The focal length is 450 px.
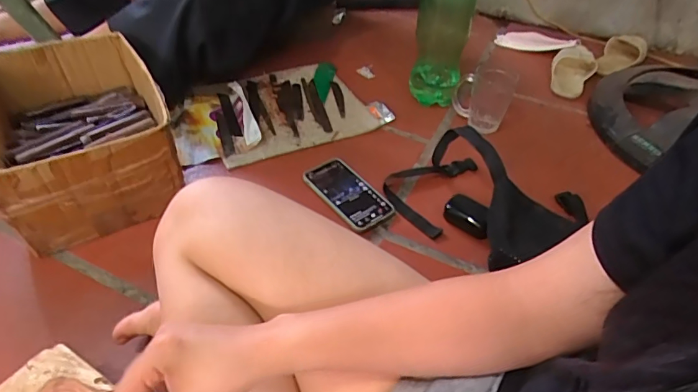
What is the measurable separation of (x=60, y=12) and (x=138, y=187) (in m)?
0.848

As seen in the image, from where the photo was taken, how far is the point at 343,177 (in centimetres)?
77.1

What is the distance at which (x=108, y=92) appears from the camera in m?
0.859

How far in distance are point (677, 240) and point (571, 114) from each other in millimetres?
849

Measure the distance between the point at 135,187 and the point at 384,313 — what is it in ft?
1.474

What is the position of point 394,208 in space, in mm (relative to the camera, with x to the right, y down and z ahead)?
(73, 21, 720)

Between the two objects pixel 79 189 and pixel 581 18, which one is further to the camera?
pixel 581 18

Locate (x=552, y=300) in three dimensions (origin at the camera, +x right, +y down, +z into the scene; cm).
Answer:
(14.9, 7.7, 32.6)

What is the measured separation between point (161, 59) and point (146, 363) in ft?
2.414

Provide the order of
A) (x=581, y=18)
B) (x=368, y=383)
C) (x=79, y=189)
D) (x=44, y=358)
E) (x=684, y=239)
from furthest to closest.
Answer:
(x=581, y=18)
(x=79, y=189)
(x=44, y=358)
(x=368, y=383)
(x=684, y=239)

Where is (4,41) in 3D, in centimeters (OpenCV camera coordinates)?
(-82.5, -37.1, 106.6)

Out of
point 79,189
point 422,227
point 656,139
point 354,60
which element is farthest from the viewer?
point 354,60

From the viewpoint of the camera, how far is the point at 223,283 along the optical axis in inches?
16.15

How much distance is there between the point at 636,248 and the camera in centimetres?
26.5

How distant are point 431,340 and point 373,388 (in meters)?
0.081

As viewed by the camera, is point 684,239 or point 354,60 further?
point 354,60

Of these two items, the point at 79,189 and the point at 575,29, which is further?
the point at 575,29

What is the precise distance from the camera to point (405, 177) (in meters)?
0.779

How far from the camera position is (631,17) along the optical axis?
1274 millimetres

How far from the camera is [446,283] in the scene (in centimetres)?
38.3

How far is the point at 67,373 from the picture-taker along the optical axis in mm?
432

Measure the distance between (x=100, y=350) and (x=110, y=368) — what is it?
0.086 ft

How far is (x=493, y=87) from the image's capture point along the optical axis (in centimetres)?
86.2
